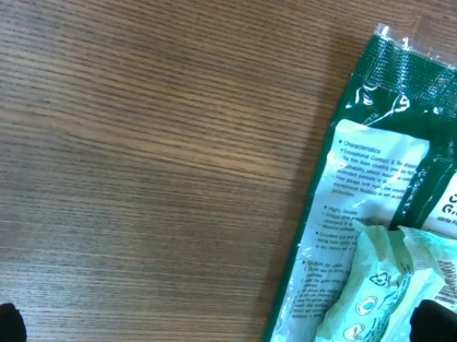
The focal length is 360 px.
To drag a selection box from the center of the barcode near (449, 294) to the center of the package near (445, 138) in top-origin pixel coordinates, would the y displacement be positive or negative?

negative

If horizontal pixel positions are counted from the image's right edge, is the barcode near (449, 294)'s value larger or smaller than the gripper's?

smaller

